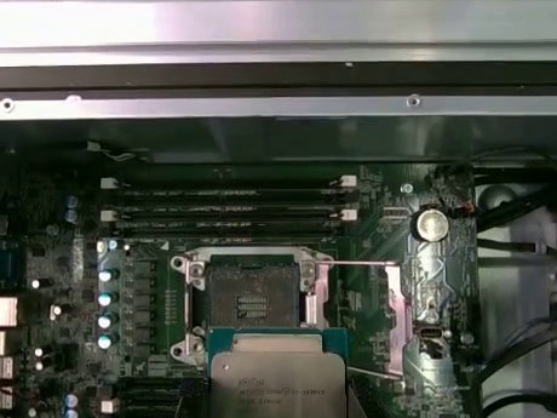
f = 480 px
Does the cpu cover located at (396, 305) lie farther from the camera than point (202, 302)? -> no
distance camera point (291, 250)
[mm] -> 304
Say the depth of point (378, 362). [mm] -> 304
depth of point (47, 28)
[mm] -> 328
Please report the distance between the lens and point (246, 248). [mm] -> 304
farther from camera: point (389, 274) than point (50, 80)? -> yes
Can you estimate how far the cpu cover located at (396, 305) is from point (246, 248) (mm)? -> 98
